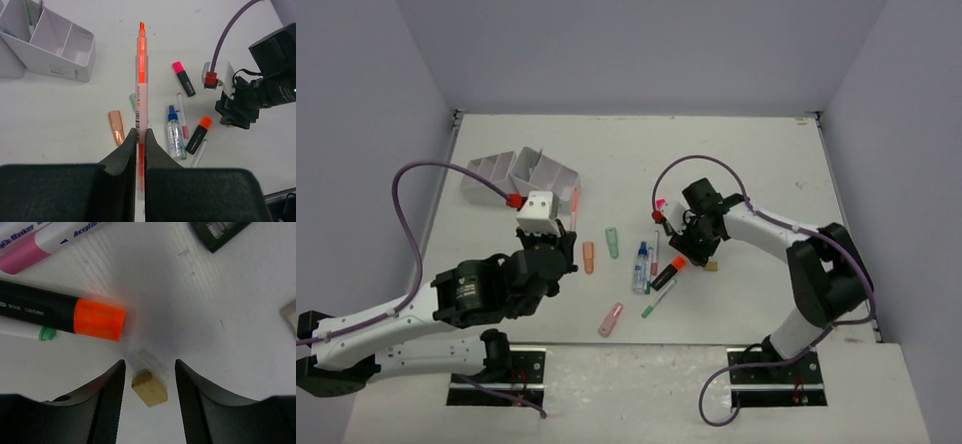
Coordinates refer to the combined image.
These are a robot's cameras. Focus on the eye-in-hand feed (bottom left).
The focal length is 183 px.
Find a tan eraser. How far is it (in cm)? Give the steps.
Pixel: (149, 387)
Opposite edges: (137, 373), (162, 402)
Size in the image = √((162 − 137)² + (402 − 373)²) = 38 px
Actual size ≈ 3.6 cm
Distance from the camera = focal length × actual size ÷ size in the image = 183 × 3.6 ÷ 38 = 17.3 cm
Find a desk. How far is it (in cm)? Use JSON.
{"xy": [222, 291], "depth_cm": 12.9}
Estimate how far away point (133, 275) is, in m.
0.12
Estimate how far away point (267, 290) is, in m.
0.13
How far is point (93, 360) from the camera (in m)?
0.16
